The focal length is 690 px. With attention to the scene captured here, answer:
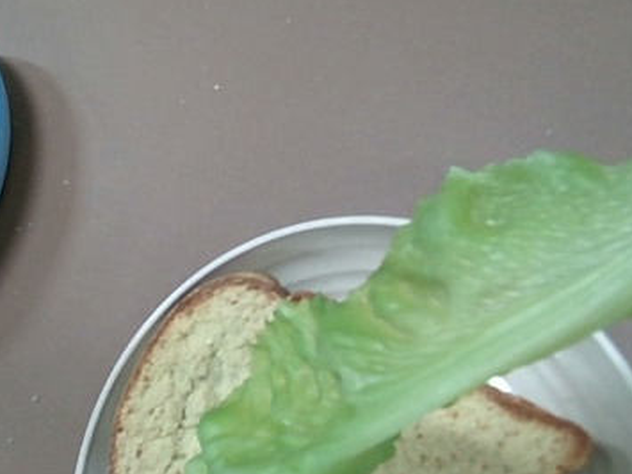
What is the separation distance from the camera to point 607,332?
224 mm

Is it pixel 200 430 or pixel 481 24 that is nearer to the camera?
pixel 200 430

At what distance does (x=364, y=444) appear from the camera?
12.9 cm

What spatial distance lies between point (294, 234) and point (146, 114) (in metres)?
0.125

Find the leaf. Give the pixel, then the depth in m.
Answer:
[486,316], 0.129 m

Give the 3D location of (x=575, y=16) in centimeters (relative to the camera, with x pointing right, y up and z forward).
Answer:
(9.6, 8.2, 26.7)

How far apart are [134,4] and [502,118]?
0.678 feet

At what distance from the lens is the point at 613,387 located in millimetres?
196

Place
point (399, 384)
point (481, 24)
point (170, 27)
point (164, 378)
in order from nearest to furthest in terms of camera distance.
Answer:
1. point (399, 384)
2. point (164, 378)
3. point (481, 24)
4. point (170, 27)

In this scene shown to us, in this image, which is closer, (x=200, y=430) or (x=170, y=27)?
(x=200, y=430)

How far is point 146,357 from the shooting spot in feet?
0.814

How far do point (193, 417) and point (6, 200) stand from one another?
0.182 metres

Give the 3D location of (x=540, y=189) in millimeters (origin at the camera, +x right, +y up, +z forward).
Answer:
(44, 9, 140)

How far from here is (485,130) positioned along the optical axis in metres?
0.265

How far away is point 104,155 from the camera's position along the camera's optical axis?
0.333 m

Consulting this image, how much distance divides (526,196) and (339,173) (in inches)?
5.74

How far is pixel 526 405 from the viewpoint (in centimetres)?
20.5

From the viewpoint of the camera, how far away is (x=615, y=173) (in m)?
0.136
